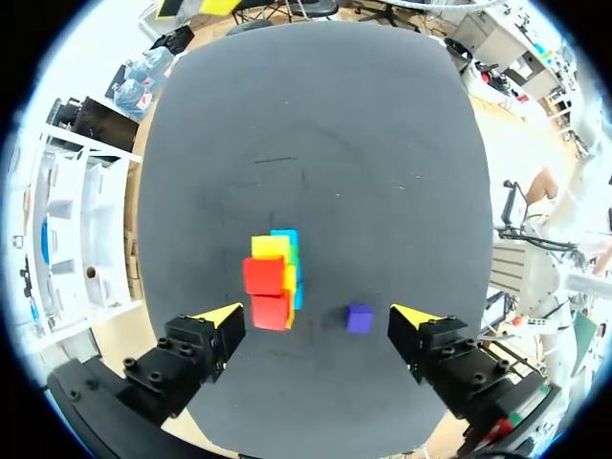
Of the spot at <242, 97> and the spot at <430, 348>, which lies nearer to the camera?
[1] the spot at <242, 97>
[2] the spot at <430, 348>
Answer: 2
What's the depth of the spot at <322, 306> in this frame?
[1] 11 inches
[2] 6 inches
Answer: 1
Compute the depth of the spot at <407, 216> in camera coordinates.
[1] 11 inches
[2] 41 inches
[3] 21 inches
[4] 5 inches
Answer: 1
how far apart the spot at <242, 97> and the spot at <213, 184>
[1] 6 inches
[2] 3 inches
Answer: 1
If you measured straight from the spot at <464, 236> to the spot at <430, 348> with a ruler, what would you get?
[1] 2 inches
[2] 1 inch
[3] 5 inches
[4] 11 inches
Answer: 4
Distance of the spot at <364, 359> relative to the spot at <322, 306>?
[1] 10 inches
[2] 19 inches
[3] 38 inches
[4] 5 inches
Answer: 4
